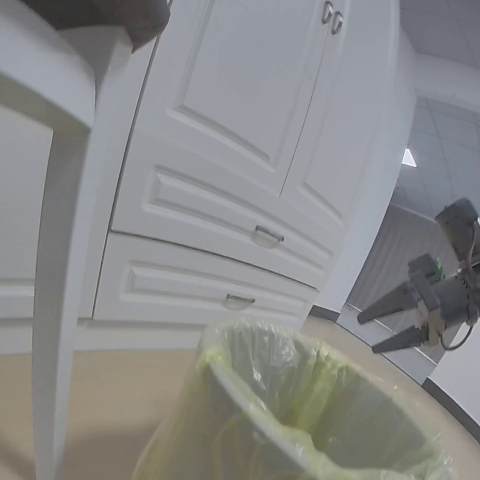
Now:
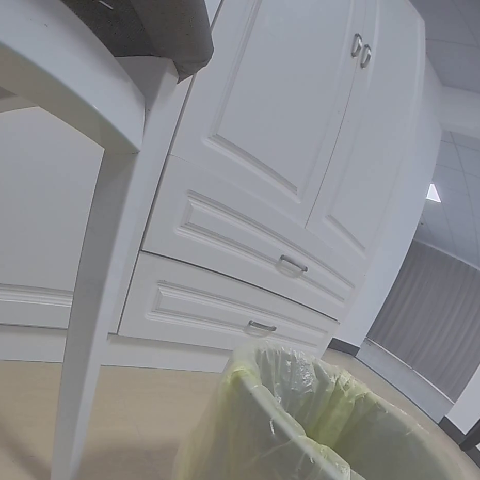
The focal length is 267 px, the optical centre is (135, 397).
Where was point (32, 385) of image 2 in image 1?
[9, 379]
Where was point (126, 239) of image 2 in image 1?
[87, 221]
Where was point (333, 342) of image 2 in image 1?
[313, 309]
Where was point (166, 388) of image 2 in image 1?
[147, 369]
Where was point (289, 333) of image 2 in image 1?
[269, 304]
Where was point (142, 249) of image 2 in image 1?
[111, 229]
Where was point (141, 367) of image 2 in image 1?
[119, 349]
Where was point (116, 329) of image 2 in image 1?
[91, 313]
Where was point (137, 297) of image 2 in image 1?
[109, 278]
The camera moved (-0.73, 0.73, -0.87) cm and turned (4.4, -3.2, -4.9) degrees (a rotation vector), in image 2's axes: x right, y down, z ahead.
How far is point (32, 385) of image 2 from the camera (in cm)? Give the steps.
Match in image 1: (9, 379)
Lens distortion: too large to triangulate
Estimated depth ≈ 48.6 cm
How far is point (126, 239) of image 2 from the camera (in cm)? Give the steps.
Match in image 1: (87, 221)
Lens distortion: too large to triangulate
Estimated depth ≈ 16.7 cm
